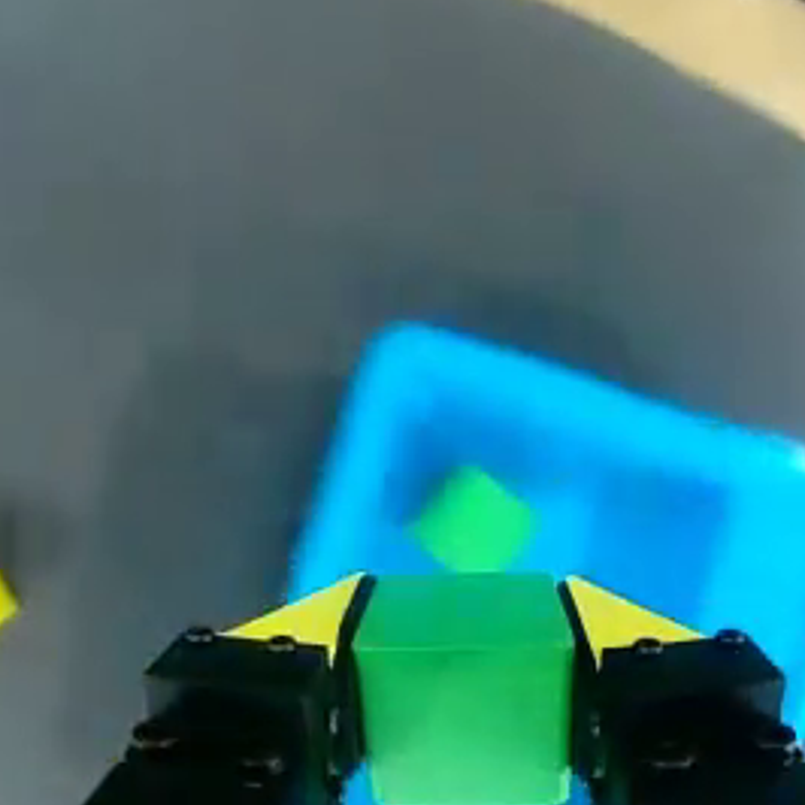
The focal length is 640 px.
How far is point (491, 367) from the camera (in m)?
0.154
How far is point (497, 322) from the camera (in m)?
0.232
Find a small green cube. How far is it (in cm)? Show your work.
Position in the image: (473, 525)
Edges: (433, 494), (514, 558)
Apparent size = √((514 - 433)² + (558 - 494)²) = 103 px
Actual size ≈ 3.2 cm
Depth = focal length · actual size / apparent size = 640 · 3.2 / 103 = 19.9 cm
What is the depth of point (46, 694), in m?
0.174
